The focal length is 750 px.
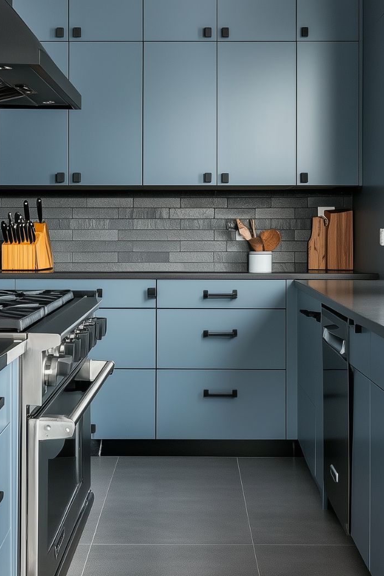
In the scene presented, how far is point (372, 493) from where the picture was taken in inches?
82.9

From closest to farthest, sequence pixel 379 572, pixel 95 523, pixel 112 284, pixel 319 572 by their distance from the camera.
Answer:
pixel 379 572 → pixel 319 572 → pixel 95 523 → pixel 112 284

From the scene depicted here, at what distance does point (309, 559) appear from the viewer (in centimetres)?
253

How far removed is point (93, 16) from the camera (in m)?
3.81

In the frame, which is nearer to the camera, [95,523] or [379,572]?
[379,572]

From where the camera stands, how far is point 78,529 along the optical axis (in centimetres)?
248

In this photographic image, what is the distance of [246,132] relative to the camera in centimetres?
385

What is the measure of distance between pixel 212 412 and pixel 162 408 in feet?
0.80

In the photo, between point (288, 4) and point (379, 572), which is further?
point (288, 4)

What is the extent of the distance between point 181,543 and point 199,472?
806mm

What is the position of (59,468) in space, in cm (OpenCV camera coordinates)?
(-36, 48, 207)

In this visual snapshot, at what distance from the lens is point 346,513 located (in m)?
2.44

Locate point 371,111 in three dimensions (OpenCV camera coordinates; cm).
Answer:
(89, -87, 363)

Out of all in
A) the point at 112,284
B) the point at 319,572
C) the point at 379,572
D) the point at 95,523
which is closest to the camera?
the point at 379,572

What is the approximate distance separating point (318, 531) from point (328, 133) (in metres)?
2.01

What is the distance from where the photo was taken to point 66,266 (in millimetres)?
4227

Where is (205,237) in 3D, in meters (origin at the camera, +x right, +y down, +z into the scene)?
(0.07, -0.29, 4.22)

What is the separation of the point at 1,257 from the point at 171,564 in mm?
2195

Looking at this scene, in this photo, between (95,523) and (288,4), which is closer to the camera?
(95,523)

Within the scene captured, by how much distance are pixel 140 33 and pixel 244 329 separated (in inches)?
63.7

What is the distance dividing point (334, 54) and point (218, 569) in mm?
2582

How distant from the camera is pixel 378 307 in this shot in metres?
2.33

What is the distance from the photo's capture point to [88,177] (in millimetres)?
3908
